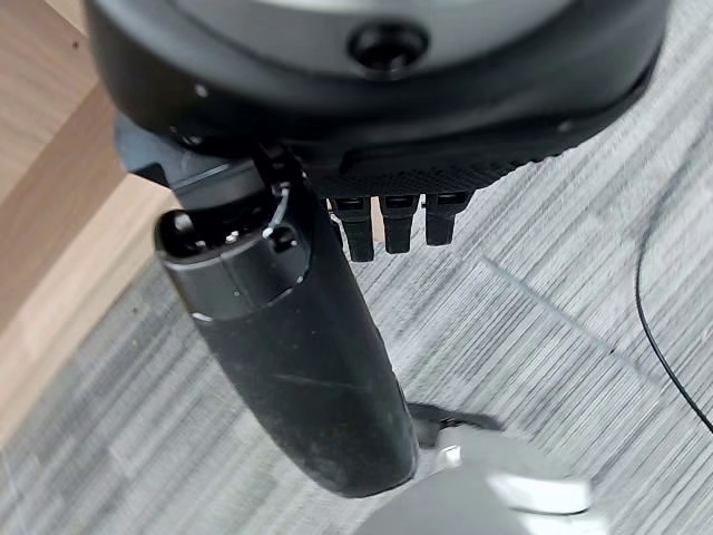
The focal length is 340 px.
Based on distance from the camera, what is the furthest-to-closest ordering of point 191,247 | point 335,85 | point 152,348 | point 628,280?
point 152,348 > point 628,280 > point 191,247 > point 335,85

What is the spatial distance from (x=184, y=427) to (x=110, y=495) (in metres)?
0.209

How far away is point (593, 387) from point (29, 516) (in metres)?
1.120

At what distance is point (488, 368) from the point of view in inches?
21.56

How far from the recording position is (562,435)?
0.514 meters

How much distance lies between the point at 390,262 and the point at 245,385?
54.2 centimetres

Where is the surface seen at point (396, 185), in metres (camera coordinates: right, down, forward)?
(0.009, -0.020, 0.072)

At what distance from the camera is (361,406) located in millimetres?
87

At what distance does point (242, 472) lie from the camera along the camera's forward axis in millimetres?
605

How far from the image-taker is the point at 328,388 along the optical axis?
8.1 cm

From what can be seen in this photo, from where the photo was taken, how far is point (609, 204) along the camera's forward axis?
1.797 ft

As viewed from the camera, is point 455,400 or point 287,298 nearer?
point 287,298

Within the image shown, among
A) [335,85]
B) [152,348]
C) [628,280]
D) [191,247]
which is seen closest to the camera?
[335,85]

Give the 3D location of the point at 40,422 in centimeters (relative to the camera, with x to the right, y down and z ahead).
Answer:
(-67.9, 31.2, 72.7)

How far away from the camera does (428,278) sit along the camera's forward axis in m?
0.590

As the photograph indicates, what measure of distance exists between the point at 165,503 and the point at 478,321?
25.97 inches

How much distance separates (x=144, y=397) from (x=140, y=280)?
239mm

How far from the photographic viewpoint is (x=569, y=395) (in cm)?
51.9

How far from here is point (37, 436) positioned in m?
0.724

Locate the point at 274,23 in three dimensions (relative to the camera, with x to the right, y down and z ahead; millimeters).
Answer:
(-9, -30, 40)

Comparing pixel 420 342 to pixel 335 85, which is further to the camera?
pixel 420 342

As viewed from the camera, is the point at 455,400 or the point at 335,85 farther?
the point at 455,400

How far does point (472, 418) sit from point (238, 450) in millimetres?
414
